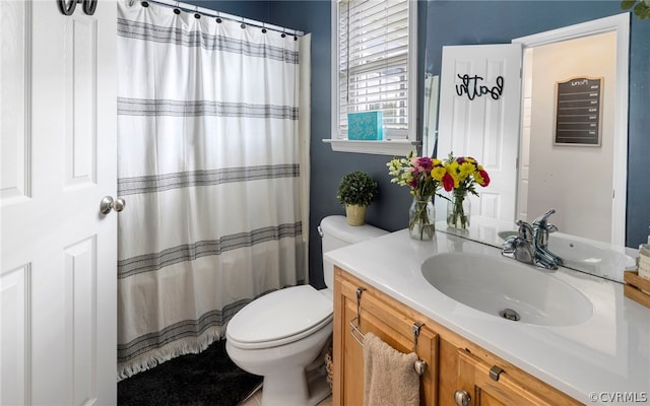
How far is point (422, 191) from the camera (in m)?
1.298
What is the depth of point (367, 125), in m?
1.782
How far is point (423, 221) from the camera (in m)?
1.303
